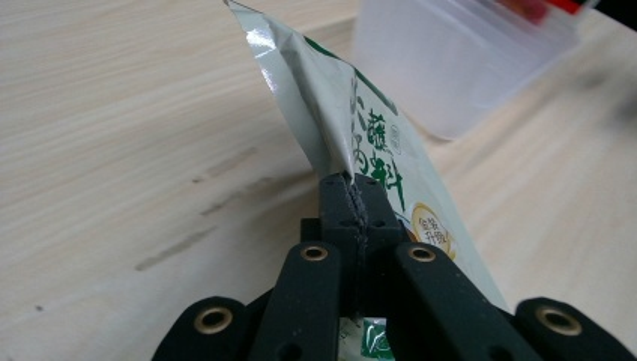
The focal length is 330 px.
Query: How far back from the lens is point [111, 131]? Roughly is fine. Tell me briefly.
Result: The camera depth at point [111, 131] is 22 centimeters.
Query: By how much does the camera's distance to point [81, 24] exceed its distance to point [443, 262]? Roughly is fine. Answer in a sentence.
Result: Subtracting the depth of point [443, 262] from that of point [81, 24] gives 21 centimeters.
Query: I'm trying to figure out if point [197, 194] or point [496, 24] is closer to the camera. Which? Answer in a sentence.
Result: Weighing point [197, 194] against point [496, 24] for camera distance, the nearer is point [197, 194].
Query: When you look at this picture and think about how far things are from the camera, which would you say is nearer, point [595, 63] or point [265, 155]? Answer in a sentence.
Result: Comparing how far point [595, 63] and point [265, 155] are from the camera, the nearer is point [265, 155].
Query: How far apart are point [81, 24] and point [443, 262] in real space, point to point? Roughly is fine. Tell me briefly.
Result: The distance separating point [81, 24] and point [443, 262] is roughly 35 centimeters.
Query: how far is point [265, 155] from point [595, 63] in real life
Roughly is fine. Tell me briefly.
Result: Point [595, 63] and point [265, 155] are 46 centimeters apart.
